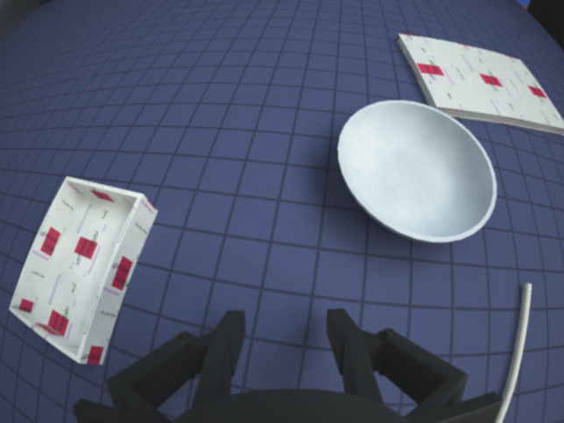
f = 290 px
distance camera to the surface at column 330, row 168 = 206 mm.
the book at column 479, row 85 camera range = 238 mm.
camera range to the tray at column 81, row 266 = 176 mm.
distance between the bowl at column 417, row 171 and the tray at column 81, row 266 = 257 mm.
closer to viewer the surface at column 542, row 2 vs the bowl at column 417, row 171 = The bowl at column 417, row 171.
farther object (the surface at column 62, row 282 | the surface at column 326, row 88) = The surface at column 326, row 88.
